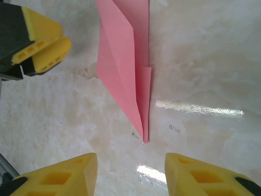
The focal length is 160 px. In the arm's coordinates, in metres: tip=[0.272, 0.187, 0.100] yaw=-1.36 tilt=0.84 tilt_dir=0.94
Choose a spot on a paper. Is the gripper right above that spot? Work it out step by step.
Paper: pixel (122, 69)
Spot straight below the gripper: (184, 143)
Error right in the image: about -0.064 m
Error up in the image: about 0.086 m
Image right, in the arm's axes = (cos(yaw), sin(yaw)) = (cos(-1.36), sin(-1.36)) = (0.209, -0.978)
Image up, in the arm's axes = (-sin(yaw), cos(yaw)) = (0.978, 0.209)
Move = error right * image right + error up * image up = -0.064 * (0.209, -0.978) + 0.086 * (0.978, 0.209) = (0.071, 0.081) m
Target = tip + move = (0.272, 0.187) + (0.071, 0.081) = (0.343, 0.268) m
Length of the move = sqrt(0.071^2 + 0.081^2) = 0.108 m
Lined up (within 0.02 m)? 0.108 >= 0.02, so no
